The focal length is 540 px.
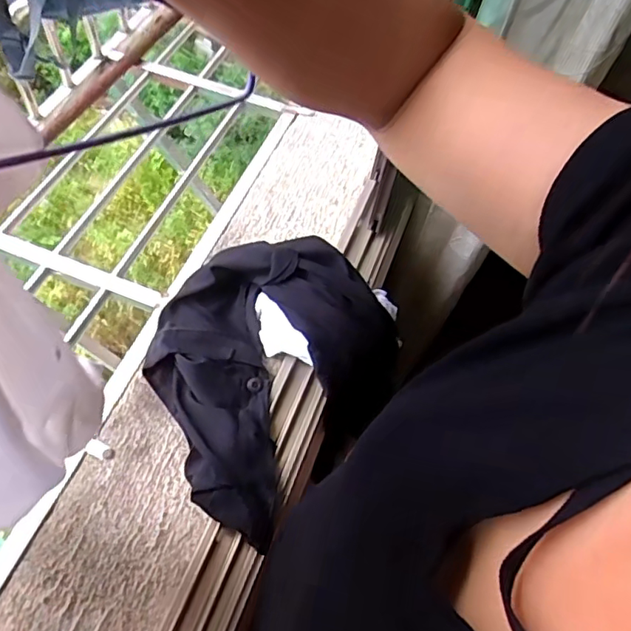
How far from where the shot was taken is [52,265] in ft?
2.76

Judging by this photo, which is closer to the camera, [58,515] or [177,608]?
[177,608]

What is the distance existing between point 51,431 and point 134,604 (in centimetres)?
32.1

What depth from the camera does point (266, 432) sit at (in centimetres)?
68.2

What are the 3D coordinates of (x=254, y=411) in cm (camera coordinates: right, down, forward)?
(-7.9, 12.4, 70.3)

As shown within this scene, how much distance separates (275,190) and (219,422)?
0.45 m

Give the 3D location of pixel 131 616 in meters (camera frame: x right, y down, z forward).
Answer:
(-0.207, 0.338, 0.608)

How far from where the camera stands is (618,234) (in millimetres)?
222

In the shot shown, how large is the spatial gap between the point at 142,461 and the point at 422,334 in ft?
1.83

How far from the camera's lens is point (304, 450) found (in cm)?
68.3

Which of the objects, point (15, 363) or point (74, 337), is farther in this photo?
point (74, 337)

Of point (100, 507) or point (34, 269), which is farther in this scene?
point (34, 269)

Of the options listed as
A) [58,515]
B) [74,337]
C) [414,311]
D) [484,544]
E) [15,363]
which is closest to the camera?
[484,544]

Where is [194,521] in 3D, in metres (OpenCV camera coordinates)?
(-0.147, 0.251, 0.660)

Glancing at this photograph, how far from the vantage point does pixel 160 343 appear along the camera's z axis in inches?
29.50

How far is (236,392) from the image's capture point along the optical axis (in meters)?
0.72

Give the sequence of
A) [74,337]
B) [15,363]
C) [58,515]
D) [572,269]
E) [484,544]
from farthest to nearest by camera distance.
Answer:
1. [74,337]
2. [58,515]
3. [15,363]
4. [572,269]
5. [484,544]

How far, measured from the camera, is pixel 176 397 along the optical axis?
2.366 feet

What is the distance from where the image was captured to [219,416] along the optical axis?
26.74 inches

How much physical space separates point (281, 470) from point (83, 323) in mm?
396

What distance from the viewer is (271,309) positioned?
74.8 centimetres

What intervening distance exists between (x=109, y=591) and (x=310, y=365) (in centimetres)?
35.6

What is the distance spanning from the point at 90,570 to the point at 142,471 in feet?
0.40
